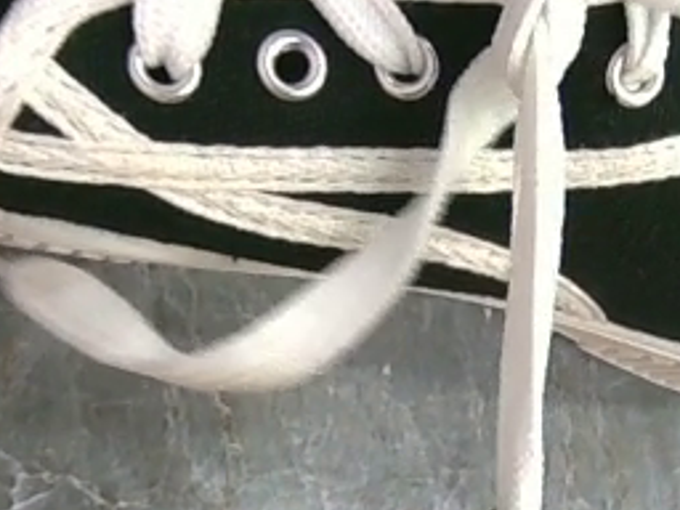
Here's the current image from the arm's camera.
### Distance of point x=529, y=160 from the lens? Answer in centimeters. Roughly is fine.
12 cm, roughly.

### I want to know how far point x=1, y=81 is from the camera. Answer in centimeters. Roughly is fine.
Roughly 14 cm from the viewpoint.

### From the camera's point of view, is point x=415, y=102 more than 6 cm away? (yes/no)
Yes.

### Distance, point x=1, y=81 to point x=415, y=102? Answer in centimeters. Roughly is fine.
roughly 5 cm

